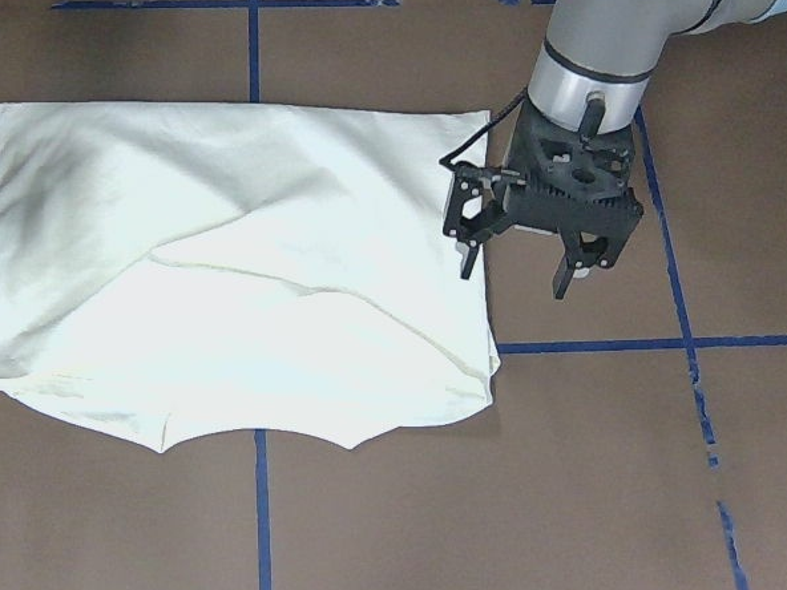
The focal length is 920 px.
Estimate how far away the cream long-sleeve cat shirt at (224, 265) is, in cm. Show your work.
Opposite edges: (224, 101), (224, 429)
Physical size ≈ 32.3 cm
Apparent size = 429 - 101 = 328 px
Distance from the camera = focal length * physical size / apparent size = 920 * 32.3 / 328 = 90.6 cm
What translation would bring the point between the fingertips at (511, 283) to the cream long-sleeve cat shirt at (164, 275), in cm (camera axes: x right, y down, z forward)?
-30.0, -0.4, 6.8
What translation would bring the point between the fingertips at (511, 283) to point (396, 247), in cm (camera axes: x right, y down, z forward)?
-8.7, -2.9, 9.6
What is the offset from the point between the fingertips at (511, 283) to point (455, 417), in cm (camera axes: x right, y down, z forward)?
-4.0, 12.1, 4.8
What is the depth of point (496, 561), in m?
0.770
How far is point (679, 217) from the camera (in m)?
0.917
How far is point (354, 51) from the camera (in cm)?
97.5
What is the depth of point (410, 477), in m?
0.792
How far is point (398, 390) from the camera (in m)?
0.809
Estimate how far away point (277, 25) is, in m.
0.984
